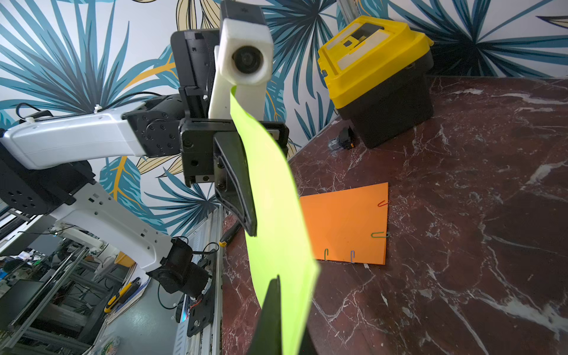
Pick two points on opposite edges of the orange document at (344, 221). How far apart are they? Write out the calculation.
Physical span ≈ 14.4 cm
Edge pixels: (344, 190), (344, 261)
Span in pixels = 261 − 190 = 71 px
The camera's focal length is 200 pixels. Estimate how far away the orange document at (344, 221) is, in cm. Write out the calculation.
Distance from the camera = focal length × physical span / span in pixels = 200 × 14.4 / 71 = 40.6 cm
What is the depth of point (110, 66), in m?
0.541
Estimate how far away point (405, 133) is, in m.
0.432
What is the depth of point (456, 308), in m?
0.223
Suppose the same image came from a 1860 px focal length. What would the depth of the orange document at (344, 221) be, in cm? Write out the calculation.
Distance from the camera = focal length × physical span / span in pixels = 1860 × 14.4 / 71 = 377.2 cm
